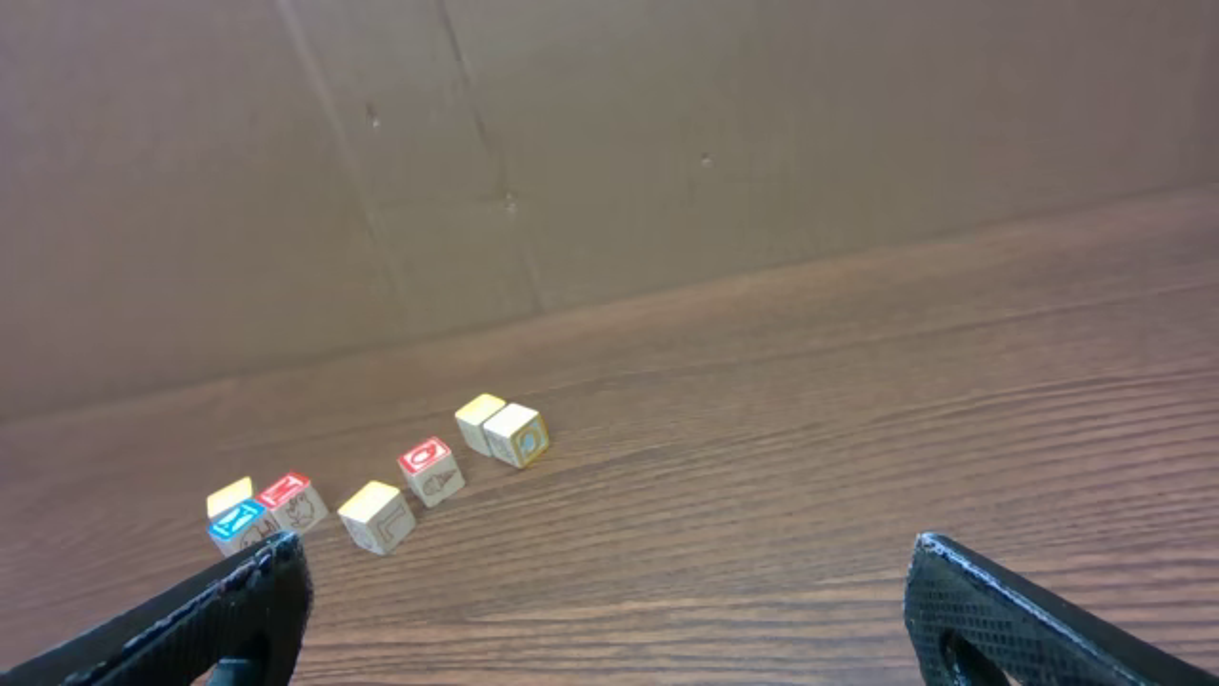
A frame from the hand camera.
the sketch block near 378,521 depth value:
38.1 centimetres
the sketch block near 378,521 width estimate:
4.2 centimetres
